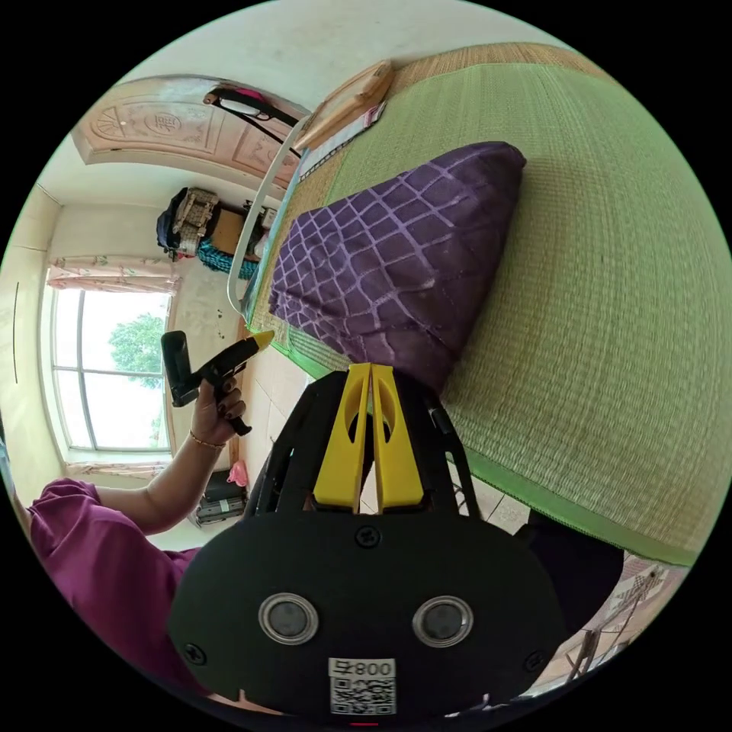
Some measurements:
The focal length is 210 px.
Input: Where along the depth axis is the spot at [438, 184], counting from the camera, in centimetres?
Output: About 18.1 cm.
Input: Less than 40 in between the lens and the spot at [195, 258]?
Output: no
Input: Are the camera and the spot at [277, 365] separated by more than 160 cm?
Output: yes
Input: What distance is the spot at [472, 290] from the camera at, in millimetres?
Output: The depth is 182 mm.
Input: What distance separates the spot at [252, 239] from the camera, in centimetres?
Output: Roughly 189.7 cm.
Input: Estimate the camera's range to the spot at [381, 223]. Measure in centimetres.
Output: 23.6 cm or so.
